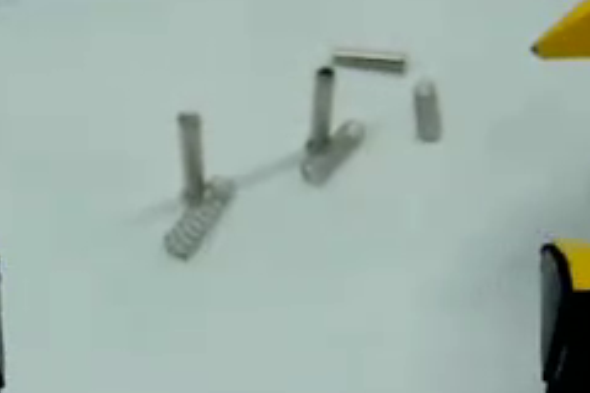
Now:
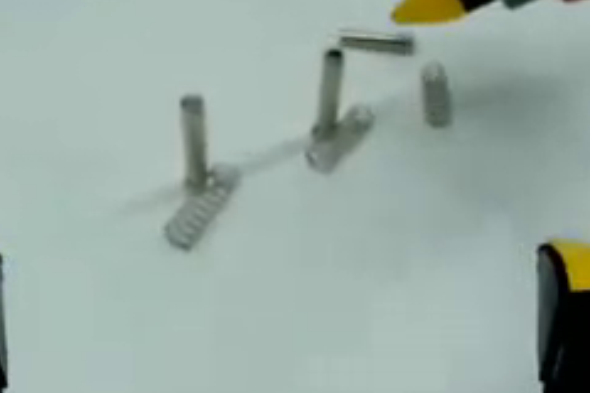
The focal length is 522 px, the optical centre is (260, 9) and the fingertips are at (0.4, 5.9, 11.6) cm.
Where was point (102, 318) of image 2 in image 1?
[103, 323]
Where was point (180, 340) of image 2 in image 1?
[179, 344]
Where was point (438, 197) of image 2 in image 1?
[429, 209]
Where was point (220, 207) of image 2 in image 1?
[217, 219]
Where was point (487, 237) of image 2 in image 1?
[478, 247]
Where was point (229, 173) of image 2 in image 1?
[225, 185]
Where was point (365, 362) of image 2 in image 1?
[356, 365]
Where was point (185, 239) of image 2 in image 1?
[184, 249]
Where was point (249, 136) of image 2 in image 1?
[245, 150]
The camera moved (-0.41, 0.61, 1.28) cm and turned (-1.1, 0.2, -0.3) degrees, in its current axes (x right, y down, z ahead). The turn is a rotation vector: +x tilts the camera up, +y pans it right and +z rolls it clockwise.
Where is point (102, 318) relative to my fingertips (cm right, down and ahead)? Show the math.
In image 1: (103, 323)
Lens distortion: too large to triangulate
Estimated depth ≈ 19.3 cm
Right of the camera ≈ -7.0 cm
Down from the camera ≈ 13.6 cm
Offset = (right, down, depth) - fingertips = (-7.0, 13.6, 19.3) - (0.4, 5.9, 11.6) = (-7.4, 7.7, 7.7) cm
Is that point where the fingertips would close? no
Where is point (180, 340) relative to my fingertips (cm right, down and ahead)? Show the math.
In image 1: (179, 344)
Lens distortion: too large to triangulate
Estimated depth ≈ 18.7 cm
Right of the camera ≈ -3.4 cm
Down from the camera ≈ 14.0 cm
Offset = (right, down, depth) - fingertips = (-3.4, 14.0, 18.7) - (0.4, 5.9, 11.6) = (-3.8, 8.1, 7.1) cm
Is that point where the fingertips would close? no
